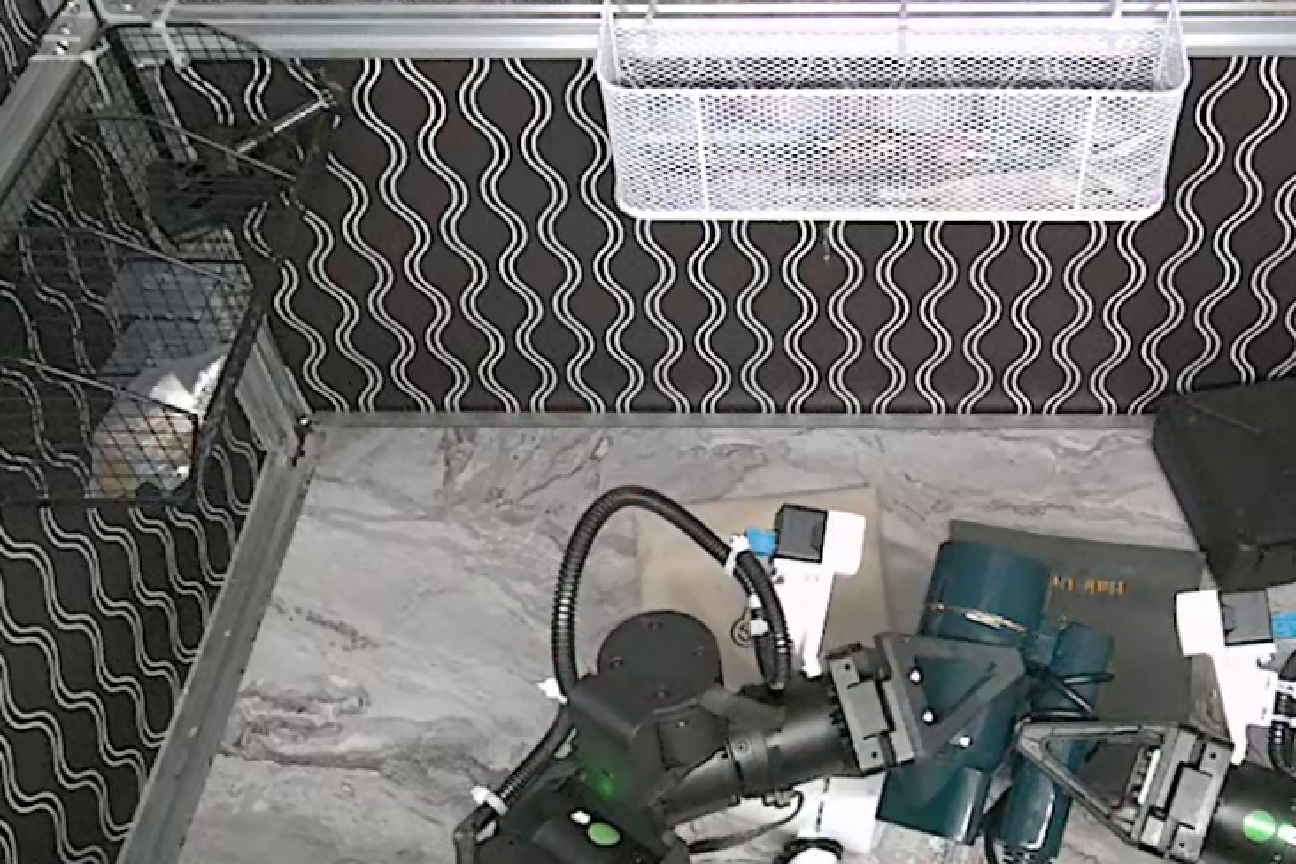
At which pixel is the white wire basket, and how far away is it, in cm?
(680, 137), 88.6 cm
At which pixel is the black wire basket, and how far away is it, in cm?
(130, 220), 102.0 cm
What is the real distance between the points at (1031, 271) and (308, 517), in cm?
66.8
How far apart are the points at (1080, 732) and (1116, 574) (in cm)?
44.1
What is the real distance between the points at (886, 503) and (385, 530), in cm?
43.8
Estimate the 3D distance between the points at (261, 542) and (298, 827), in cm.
33.6
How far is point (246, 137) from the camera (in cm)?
94.0
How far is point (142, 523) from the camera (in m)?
1.035
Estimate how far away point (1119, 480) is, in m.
1.198
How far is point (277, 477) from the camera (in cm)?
126.2
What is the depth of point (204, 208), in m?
0.946
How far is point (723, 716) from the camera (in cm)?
60.2
